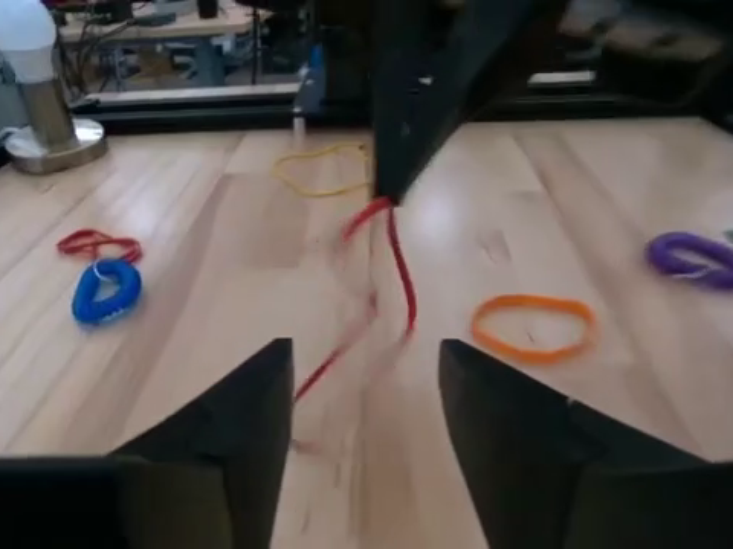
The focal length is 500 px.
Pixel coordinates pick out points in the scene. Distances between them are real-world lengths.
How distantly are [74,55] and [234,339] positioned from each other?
1.907 metres

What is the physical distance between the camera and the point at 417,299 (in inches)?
11.69

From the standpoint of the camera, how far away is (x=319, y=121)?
0.536m

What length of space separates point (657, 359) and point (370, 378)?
0.142 metres

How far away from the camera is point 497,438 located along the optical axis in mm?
79

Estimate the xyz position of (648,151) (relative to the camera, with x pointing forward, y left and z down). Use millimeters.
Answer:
(464, -251, -110)

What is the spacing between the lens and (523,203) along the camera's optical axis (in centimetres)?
39.0

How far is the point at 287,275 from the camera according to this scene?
12.61 inches

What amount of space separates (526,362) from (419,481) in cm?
8.8

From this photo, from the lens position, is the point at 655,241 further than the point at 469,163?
No

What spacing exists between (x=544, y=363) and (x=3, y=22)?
1.686 ft

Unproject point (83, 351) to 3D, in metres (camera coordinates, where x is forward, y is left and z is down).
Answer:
(0.263, 0.159, 0.043)

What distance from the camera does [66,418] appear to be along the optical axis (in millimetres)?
226

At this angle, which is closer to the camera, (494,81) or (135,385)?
(494,81)

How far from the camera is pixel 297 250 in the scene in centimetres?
34.3

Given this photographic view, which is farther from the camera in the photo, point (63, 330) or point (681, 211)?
point (681, 211)

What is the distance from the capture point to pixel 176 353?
26.2 centimetres
